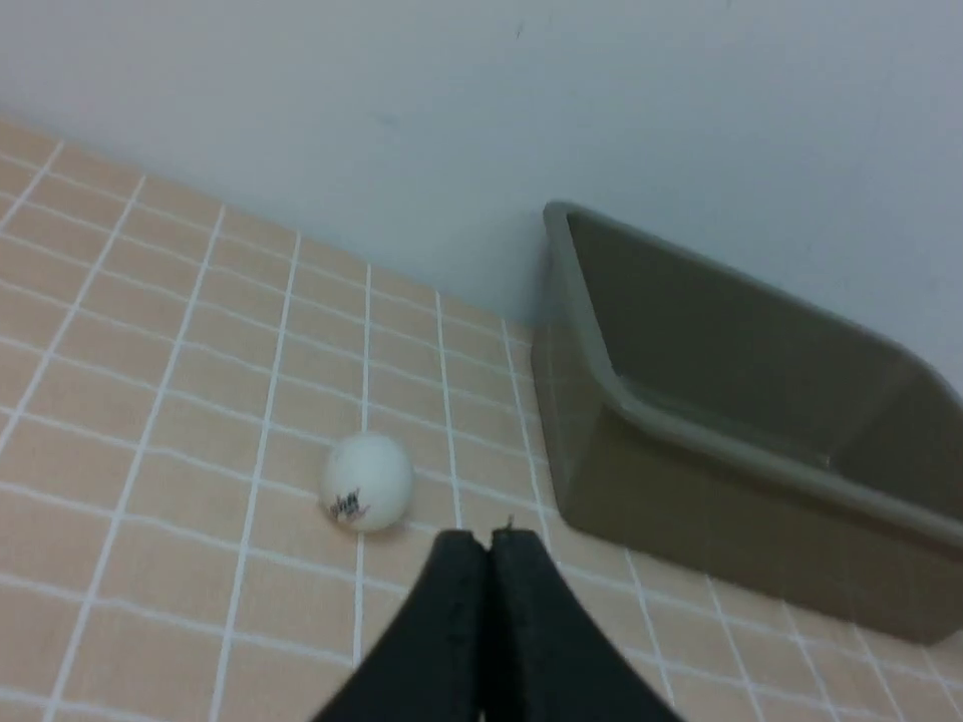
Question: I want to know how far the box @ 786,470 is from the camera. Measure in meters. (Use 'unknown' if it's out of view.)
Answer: Approximately 0.401 metres

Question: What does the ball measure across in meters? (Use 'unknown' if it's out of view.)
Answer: Approximately 0.039 metres

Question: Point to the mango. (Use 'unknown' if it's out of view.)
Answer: unknown

